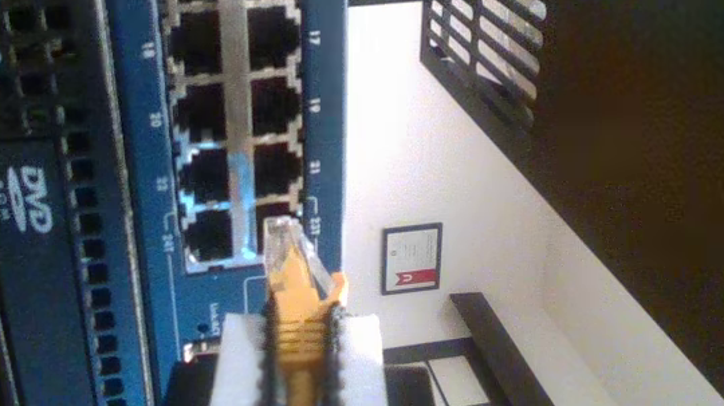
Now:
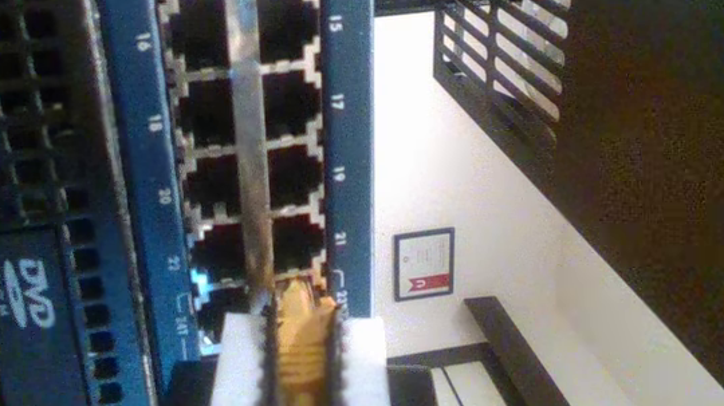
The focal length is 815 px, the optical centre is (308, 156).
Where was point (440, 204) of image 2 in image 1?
[428, 198]
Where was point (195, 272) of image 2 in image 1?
[182, 194]
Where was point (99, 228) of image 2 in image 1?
[94, 141]
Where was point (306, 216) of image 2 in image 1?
[285, 144]
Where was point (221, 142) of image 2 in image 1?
[209, 71]
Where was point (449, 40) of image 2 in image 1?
[436, 25]
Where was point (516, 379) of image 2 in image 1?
[499, 375]
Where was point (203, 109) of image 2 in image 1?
[193, 42]
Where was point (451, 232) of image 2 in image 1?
[438, 227]
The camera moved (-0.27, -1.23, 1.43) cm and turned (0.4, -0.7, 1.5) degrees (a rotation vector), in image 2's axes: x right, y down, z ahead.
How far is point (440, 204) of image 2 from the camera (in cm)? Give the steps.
In image 1: (428, 198)
Lens distortion: small
Without the rotation = (428, 198) rotated by (-0.4, 0.7, -1.5) degrees = (439, 200)
Parallax in y = 200 - 204 = -4 px, too small to triangulate
Depth ~ 434.7 cm
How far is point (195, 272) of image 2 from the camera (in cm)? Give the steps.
In image 1: (182, 194)
Lens distortion: small
Without the rotation = (182, 194) rotated by (-0.4, 0.7, -1.5) degrees = (193, 203)
Parallax in y = 203 - 272 = -69 px
Pixels from centre = 203 - 156 = 47 px
Depth = (focal length * move down - pixels from centre * move ahead) / parallax = (815 * (-1.23) - 47 * 1.43) / (-69) = (-1002.45 - 67.21) / (-69) = -1069.66 / (-69) = 15.5 cm
